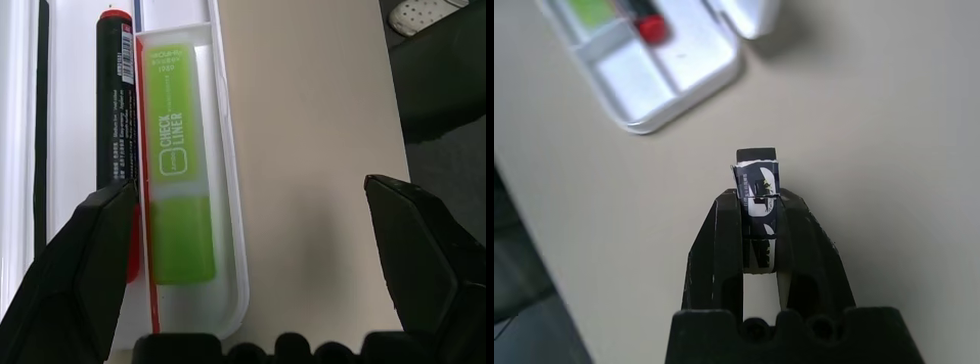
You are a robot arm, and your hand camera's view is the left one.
Tell me how long the light green highlighter at pixel column 179, row 170 is, end to end. Tell me briefly. Answer: around 4 inches
For a two-finger grasp, how wide is the light green highlighter at pixel column 179, row 170? Tell me briefly. Answer: Somewhere near 1 inch.
What's the distance to the light green highlighter at pixel column 179, row 170 from the camera position? Tell me briefly. Answer: Maybe 7 inches.
What's the z-distance of the red marker at pixel column 117, row 124 from the camera? Tell me briefly. Answer: 7 inches from the camera.
